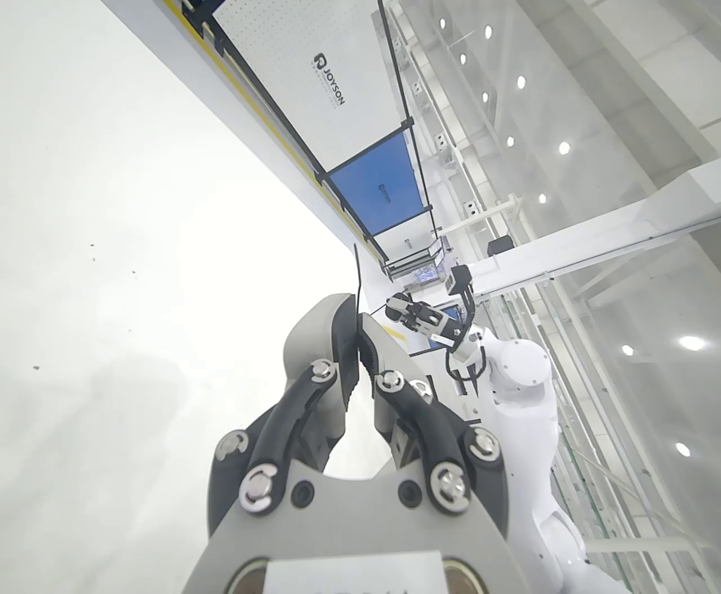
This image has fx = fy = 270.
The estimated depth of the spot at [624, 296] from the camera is 3.63 metres.
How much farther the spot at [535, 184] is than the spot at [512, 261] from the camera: 0.81 metres.
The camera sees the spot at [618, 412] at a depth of 3.97 metres.
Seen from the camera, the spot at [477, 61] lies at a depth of 4.58 metres.
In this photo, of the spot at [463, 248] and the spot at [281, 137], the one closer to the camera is the spot at [281, 137].
